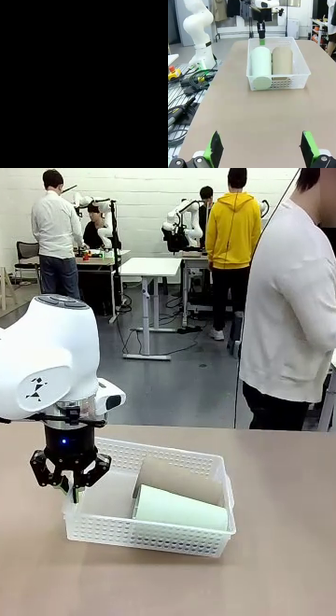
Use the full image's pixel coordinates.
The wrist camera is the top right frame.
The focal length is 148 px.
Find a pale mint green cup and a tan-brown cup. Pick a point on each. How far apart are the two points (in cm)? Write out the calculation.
Pale mint green cup: at (261, 67), depth ≈ 49.3 cm
Tan-brown cup: at (282, 61), depth ≈ 52.1 cm
Gap across the image ≈ 8.0 cm
Depth gap = 52.1 − 49.3 = 2.8 cm
Straight-line distance = √(gap across the image² + depth gap²) = √(8.0² + 2.8²) = 8.5 cm
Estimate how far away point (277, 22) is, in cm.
378.4
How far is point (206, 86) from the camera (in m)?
0.790
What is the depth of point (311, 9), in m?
3.567
